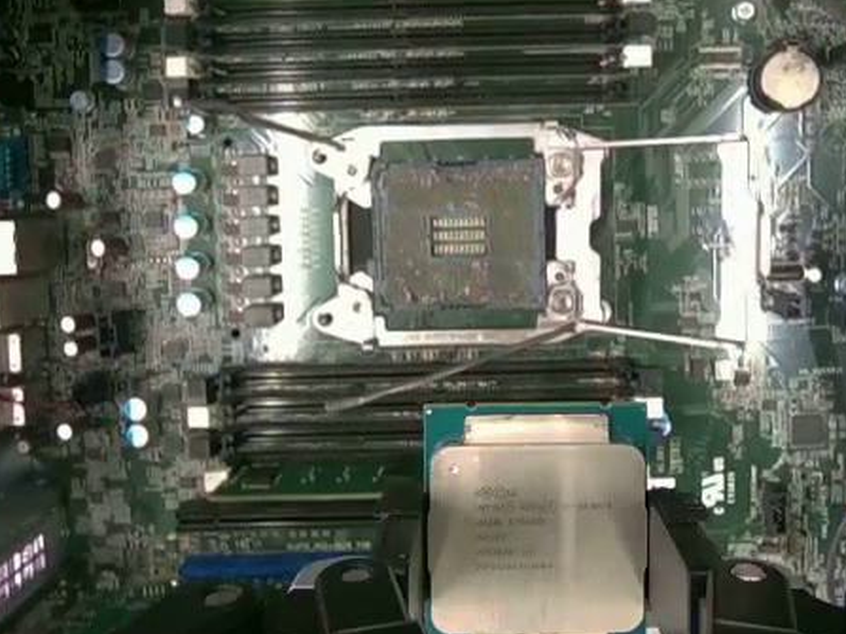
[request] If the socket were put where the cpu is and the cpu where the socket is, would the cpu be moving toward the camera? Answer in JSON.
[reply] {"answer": "no"}
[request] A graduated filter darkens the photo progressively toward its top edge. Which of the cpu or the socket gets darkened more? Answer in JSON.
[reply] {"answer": "the socket"}
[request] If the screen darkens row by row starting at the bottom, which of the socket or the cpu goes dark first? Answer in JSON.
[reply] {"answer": "the cpu"}
